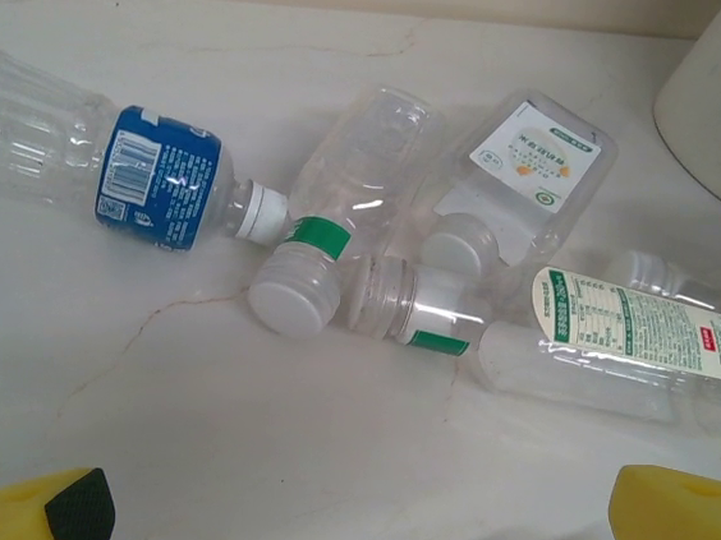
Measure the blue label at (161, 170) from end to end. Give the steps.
Real size: about 5.7 cm
Edges: (139, 236), (179, 122)
Size in pixels = sqrt((179 - 139)^2 + (236 - 122)^2) = 121 px
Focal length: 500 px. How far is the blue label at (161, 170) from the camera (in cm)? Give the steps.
Distance from the camera = focal length * real size / size in pixels = 500 * 5.7 / 121 = 23.6 cm
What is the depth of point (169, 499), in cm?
20.2
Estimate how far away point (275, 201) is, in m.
0.262
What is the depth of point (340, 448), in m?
0.230
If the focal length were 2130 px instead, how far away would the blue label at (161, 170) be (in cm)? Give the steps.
Distance from the camera = focal length * real size / size in pixels = 2130 * 5.7 / 121 = 100.3 cm
